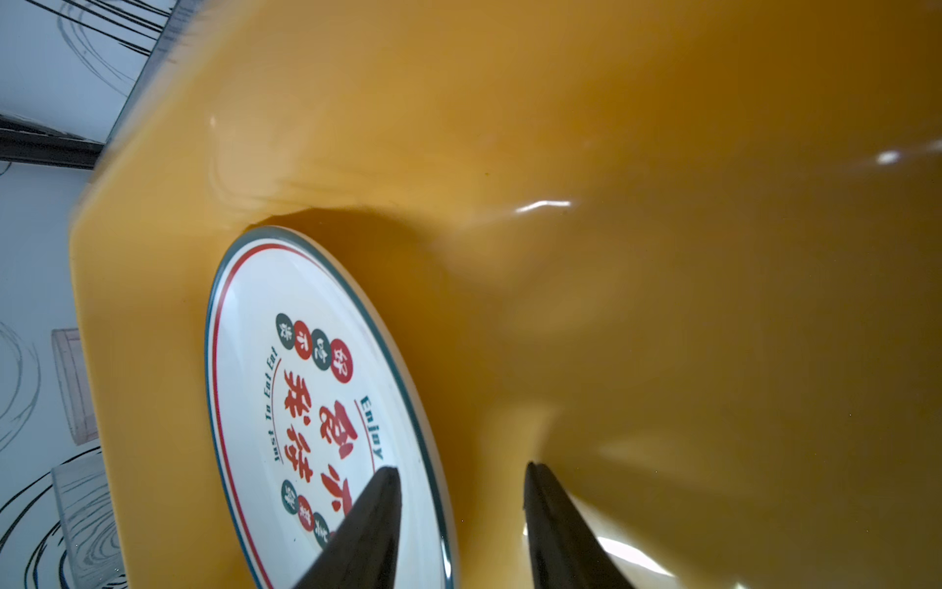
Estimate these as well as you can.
- If you counted objects on each side of the photo's vertical midline, which side's count, right or left, would leave out the plate seen at (285, 398)?
- Right
- If you stood where the camera is, facing the same way, which way, right or left, would you turn your head to look straight at the plate seen at (285, 398)?
- Left
